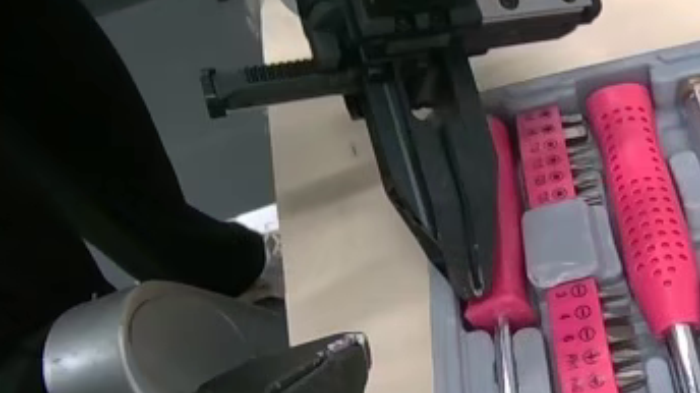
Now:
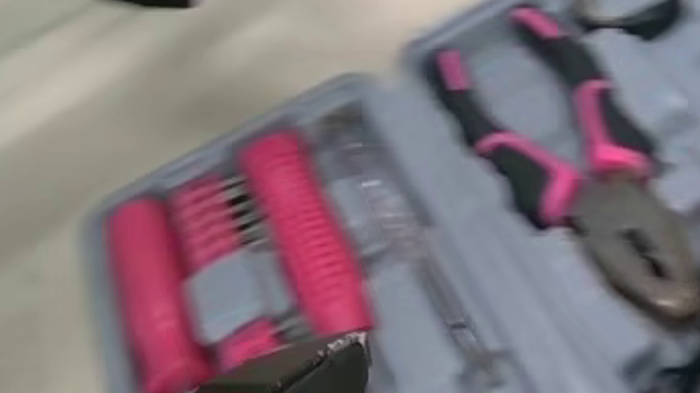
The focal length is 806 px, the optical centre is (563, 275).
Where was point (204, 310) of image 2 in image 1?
[535, 251]
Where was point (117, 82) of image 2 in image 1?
out of view
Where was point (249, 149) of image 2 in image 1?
[599, 92]
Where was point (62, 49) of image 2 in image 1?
out of view
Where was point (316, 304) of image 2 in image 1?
[654, 285]
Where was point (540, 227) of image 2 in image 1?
out of view
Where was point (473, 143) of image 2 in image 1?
out of view
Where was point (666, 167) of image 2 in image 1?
out of view
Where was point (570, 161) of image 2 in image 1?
out of view
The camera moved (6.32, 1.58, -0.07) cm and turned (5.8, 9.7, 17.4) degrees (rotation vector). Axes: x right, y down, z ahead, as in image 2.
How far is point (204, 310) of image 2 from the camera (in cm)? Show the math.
Same point in image 1: (535, 251)
Lens distortion: small
Without the rotation = (535, 251) rotated by (-5.8, -9.7, -17.4) degrees = (404, 363)
Disparity in x = 404 - 204 = 200 px
Pixels from centre = 404 - 563 = -159 px
Depth = (focal length * move right - pixels from centre * move ahead) / disparity = (806 * 6.32 - (-159) * (-0.07)) / 200 = (5093.92 - 11.13) / 200 = 5082.79 / 200 = 25.4 cm
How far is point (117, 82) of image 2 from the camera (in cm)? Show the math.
Same point in image 1: out of view, so can't triangulate
Depth by eye: about 36.6 cm
